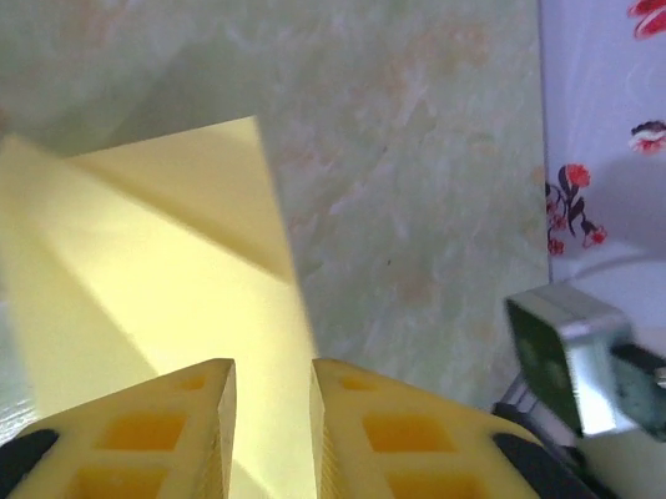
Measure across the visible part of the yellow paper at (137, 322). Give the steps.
Real span ≈ 9.1 cm
Edges: (22, 352), (296, 283)
Span in pixels = √((296 - 22)² + (352 - 283)²) = 283 px
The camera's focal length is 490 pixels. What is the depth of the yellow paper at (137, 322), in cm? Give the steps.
Depth = focal length × real span / span in pixels = 490 × 9.1 / 283 = 15.8 cm
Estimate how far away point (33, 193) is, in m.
0.152
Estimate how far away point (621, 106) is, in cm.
53.5
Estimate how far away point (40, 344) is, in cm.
15.8
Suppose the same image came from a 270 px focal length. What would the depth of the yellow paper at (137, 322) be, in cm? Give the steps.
Depth = focal length × real span / span in pixels = 270 × 9.1 / 283 = 8.7 cm
